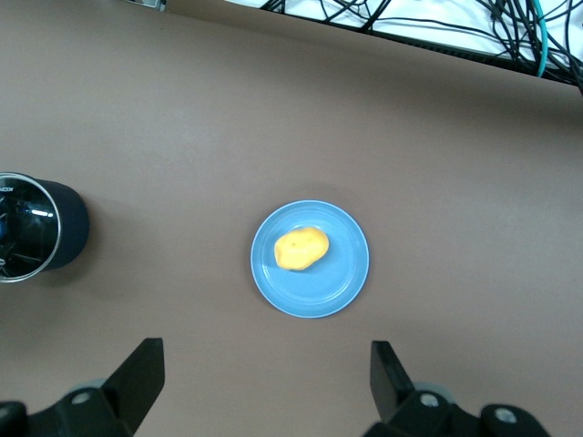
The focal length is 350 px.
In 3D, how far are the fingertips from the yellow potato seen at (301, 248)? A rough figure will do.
Approximately 40 cm.
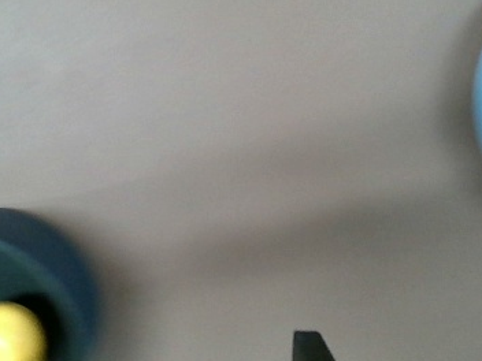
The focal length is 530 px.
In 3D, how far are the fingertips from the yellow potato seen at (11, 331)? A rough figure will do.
Approximately 24 cm.
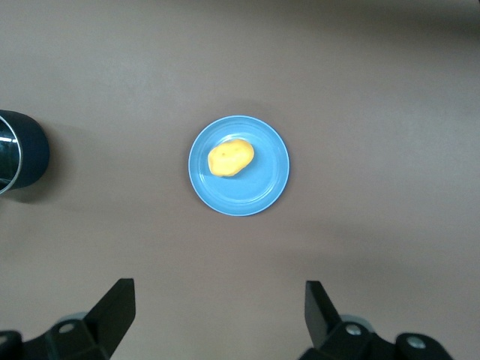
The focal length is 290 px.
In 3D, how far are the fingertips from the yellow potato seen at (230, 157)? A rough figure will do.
Approximately 39 cm.
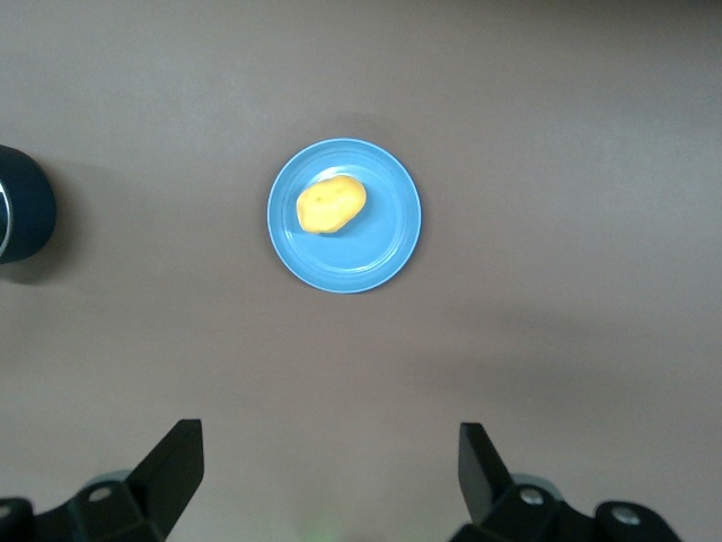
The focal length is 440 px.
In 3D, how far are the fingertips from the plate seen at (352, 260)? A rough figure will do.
Approximately 43 cm.
